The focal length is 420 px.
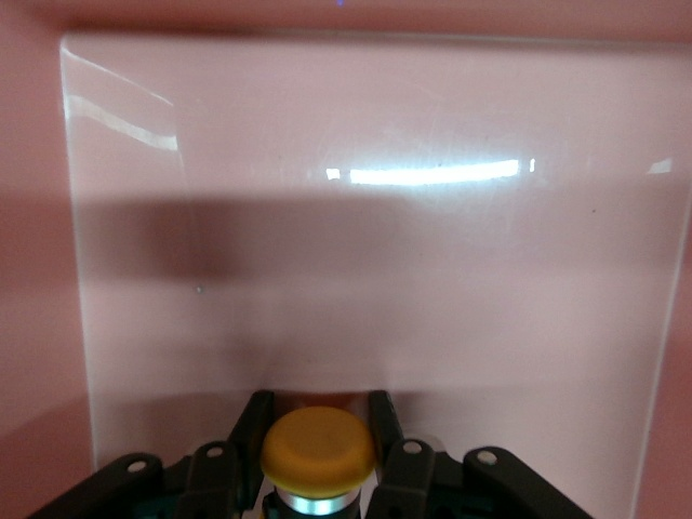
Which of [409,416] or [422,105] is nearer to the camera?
[422,105]

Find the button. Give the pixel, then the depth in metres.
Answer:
(320, 450), 0.131 metres

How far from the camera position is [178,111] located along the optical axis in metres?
0.138

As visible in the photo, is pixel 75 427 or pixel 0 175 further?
pixel 75 427

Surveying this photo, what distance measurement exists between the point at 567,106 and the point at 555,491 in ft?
0.378

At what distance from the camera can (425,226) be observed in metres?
0.145

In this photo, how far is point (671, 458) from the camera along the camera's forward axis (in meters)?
0.149

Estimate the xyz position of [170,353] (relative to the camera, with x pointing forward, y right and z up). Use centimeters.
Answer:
(15.4, -6.6, -3.4)

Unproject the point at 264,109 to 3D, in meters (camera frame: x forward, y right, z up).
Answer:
(0.138, -0.028, 0.050)

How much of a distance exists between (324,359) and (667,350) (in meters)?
0.125

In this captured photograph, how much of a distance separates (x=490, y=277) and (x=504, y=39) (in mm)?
78

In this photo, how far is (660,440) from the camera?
0.153m

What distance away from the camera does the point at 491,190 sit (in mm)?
143

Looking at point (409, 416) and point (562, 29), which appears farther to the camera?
point (409, 416)

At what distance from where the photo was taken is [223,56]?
135 millimetres

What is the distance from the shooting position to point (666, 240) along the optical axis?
0.146 meters

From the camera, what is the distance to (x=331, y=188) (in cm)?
14.3

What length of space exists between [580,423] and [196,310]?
0.151 meters
